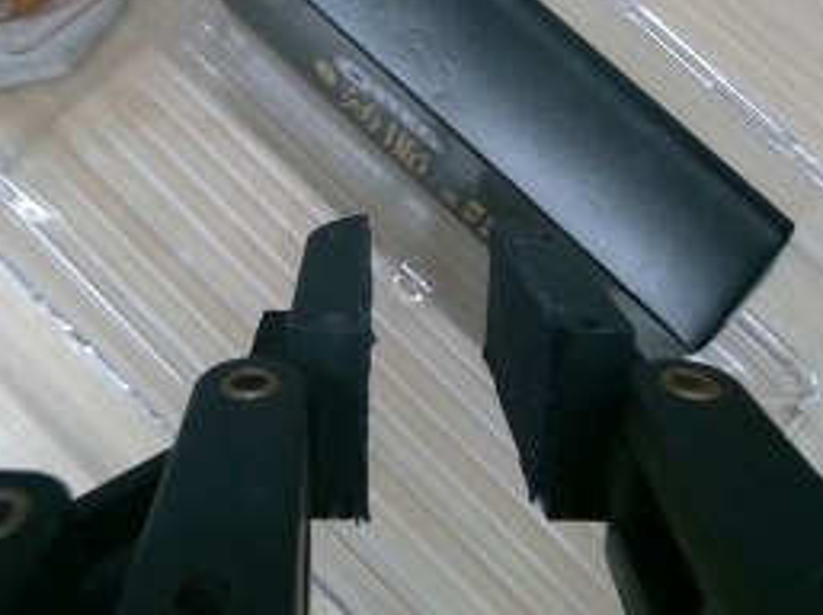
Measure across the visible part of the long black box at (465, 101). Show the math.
True span ≈ 6.4 cm
Edge pixels: (408, 169), (545, 8)
Apparent span = sqrt((545 - 408)^2 + (169 - 8)^2) = 211 px
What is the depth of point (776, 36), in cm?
27.2
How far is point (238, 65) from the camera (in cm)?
24.6
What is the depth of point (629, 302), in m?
0.186
